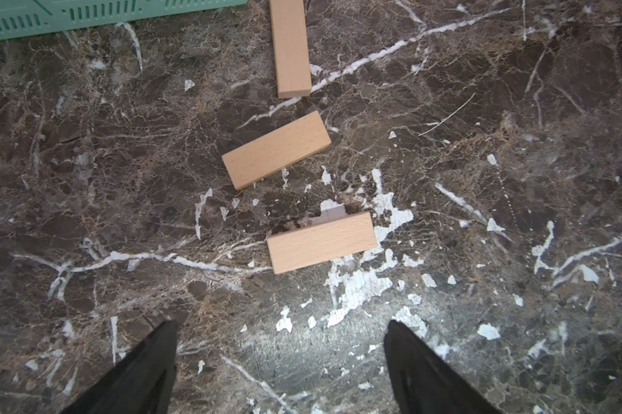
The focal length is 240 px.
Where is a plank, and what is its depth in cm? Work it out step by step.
Pixel: (299, 139)
Endpoints: (229, 173), (324, 127)
Size in the image = sqrt((324 - 229)^2 + (173 - 127)^2) = 106 px
Real size: about 8.9 cm
Depth = focal length * real size / size in the image = 240 * 8.9 / 106 = 20.2 cm
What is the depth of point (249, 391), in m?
0.21
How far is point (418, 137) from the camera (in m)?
0.22
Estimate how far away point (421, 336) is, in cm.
21.4
